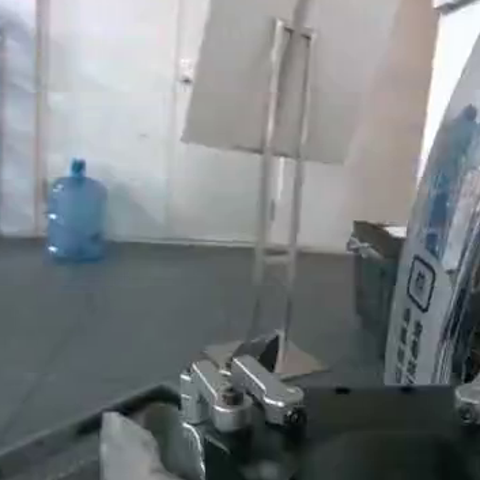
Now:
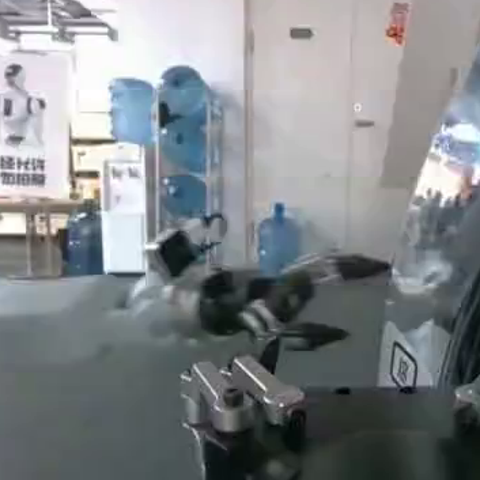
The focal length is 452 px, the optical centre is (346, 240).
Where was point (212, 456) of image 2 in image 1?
on the gripper
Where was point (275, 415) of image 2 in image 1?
on the gripper
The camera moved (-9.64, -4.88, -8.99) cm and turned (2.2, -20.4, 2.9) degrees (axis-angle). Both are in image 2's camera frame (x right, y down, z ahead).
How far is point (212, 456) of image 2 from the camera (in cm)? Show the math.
Same point in image 1: it moves with the camera, so can't triangulate
Depth by eye ≈ 13.0 cm
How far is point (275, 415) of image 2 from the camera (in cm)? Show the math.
Same point in image 1: it moves with the camera, so can't triangulate
Depth by eye ≈ 13.8 cm
